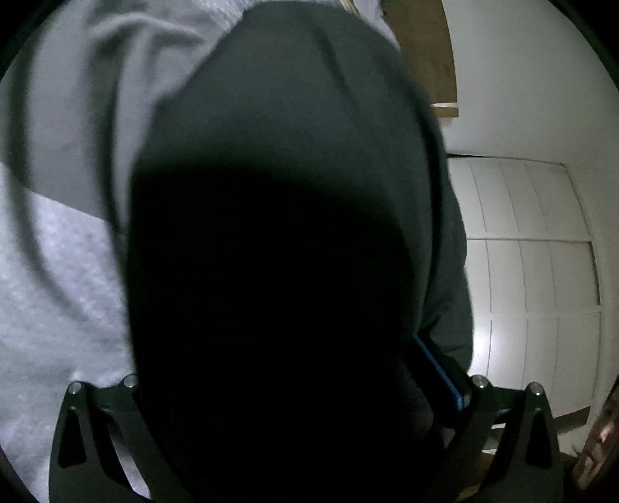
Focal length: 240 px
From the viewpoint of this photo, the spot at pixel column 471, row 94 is 102 cm away.
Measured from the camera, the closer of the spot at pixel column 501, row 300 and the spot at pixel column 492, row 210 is the spot at pixel column 501, row 300.
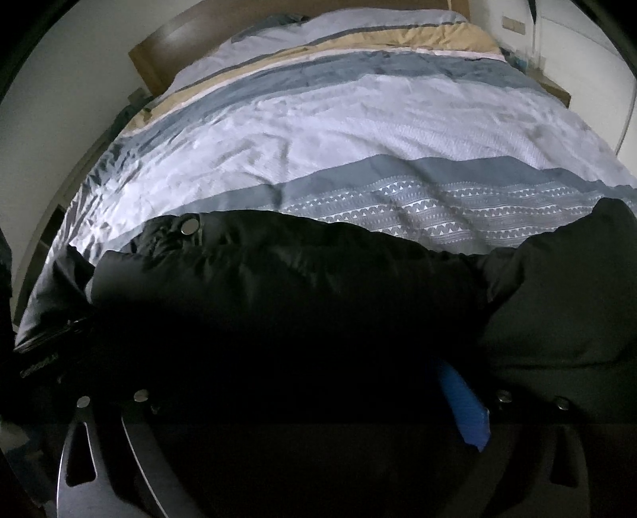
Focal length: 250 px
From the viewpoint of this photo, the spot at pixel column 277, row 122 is 34 cm away.
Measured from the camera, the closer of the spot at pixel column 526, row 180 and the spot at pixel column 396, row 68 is the spot at pixel column 526, row 180.
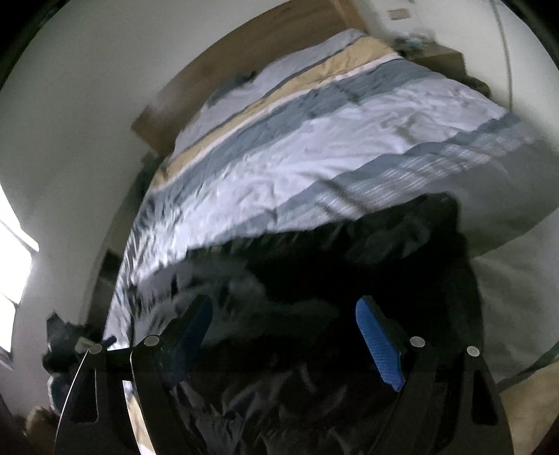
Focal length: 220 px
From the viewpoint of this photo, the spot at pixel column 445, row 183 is 27 cm away.
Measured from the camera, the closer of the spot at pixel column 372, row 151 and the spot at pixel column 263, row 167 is the spot at pixel column 372, row 151.
